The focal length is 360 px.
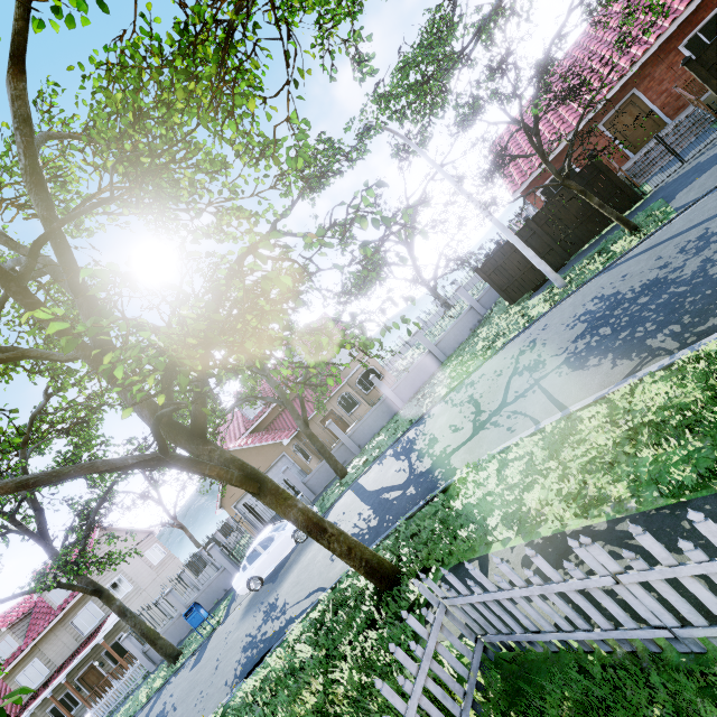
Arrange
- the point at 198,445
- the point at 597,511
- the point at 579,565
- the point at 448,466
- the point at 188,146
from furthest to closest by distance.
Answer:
the point at 448,466, the point at 198,445, the point at 188,146, the point at 597,511, the point at 579,565

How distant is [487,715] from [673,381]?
4.78 m

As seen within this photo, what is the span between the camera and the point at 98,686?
22.3 m

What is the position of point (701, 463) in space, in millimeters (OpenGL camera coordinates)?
(3702, -1129, -3865)

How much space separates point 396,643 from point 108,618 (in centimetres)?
2795

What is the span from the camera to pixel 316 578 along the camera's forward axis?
10836mm

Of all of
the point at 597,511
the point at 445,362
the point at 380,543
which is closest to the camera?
the point at 597,511

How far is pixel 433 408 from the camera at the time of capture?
50.5 ft

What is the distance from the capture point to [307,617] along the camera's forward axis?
9250 mm

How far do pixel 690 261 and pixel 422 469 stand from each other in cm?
799

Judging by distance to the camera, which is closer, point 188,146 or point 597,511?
point 597,511

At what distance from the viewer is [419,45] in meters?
15.8

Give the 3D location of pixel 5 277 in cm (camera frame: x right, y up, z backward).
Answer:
(-540, 124, -548)

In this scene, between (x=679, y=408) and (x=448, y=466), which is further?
(x=448, y=466)

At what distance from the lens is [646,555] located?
3564 mm

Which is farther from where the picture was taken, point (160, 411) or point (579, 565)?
point (160, 411)

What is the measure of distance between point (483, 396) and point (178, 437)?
8691 mm

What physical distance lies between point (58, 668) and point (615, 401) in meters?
35.9

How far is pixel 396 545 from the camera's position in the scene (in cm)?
845

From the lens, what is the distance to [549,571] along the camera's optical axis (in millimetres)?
3076

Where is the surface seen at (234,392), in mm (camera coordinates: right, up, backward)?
(-10537, -2909, -30516)

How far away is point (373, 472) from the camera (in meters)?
15.1

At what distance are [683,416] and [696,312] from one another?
2751 millimetres
